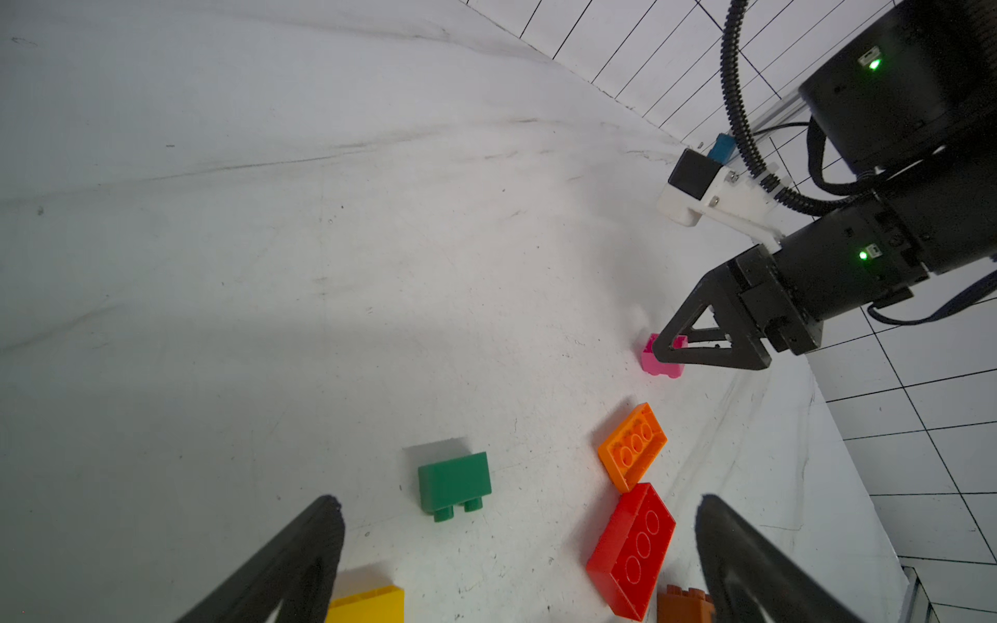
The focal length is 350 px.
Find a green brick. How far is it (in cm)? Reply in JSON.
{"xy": [455, 481], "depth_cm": 16.7}
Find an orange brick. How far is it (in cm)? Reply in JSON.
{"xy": [628, 452], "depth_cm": 24.9}
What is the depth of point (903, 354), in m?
0.528
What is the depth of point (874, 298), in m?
0.199
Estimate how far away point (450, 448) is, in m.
0.187
